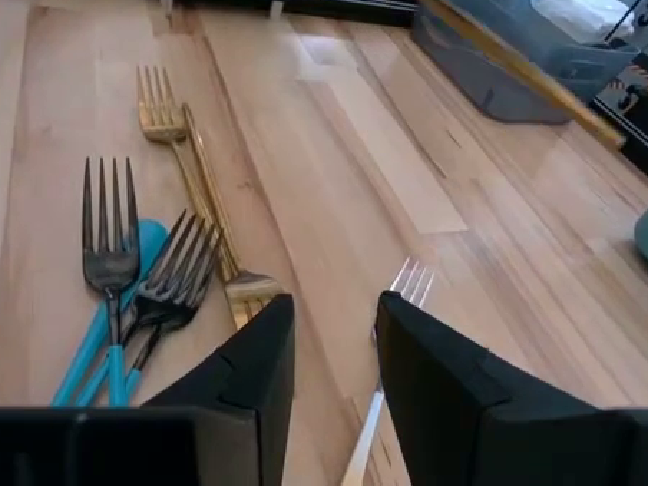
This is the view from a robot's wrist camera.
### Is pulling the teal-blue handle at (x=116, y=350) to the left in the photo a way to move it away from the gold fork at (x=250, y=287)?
yes

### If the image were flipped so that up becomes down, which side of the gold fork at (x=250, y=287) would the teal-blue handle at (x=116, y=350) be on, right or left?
left

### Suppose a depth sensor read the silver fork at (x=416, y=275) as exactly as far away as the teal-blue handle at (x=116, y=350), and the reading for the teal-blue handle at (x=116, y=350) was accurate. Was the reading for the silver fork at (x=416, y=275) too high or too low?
too low

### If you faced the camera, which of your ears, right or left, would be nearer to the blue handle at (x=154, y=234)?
right

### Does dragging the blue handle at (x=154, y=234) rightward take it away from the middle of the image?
no

